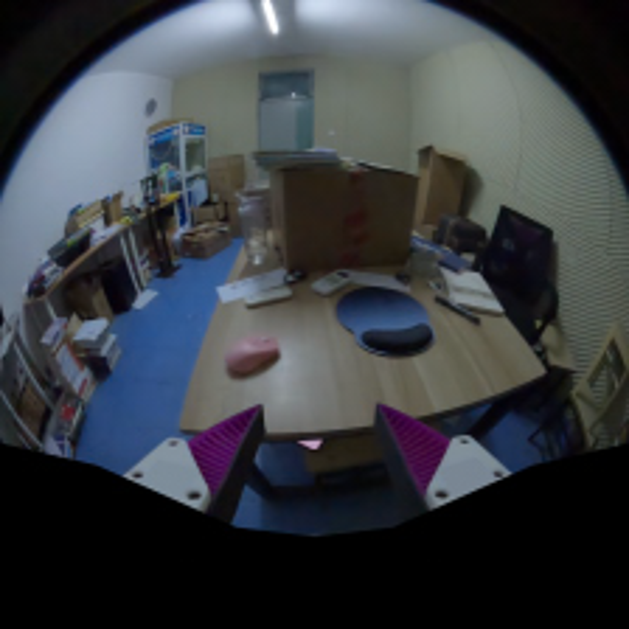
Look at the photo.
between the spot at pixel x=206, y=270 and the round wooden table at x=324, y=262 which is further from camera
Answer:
I don't see the round wooden table anywhere in the frame.
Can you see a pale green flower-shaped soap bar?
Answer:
no
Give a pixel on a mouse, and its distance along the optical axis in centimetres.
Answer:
x=254, y=358, 43.2 cm
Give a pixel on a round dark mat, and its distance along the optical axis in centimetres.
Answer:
x=386, y=318, 55.0 cm
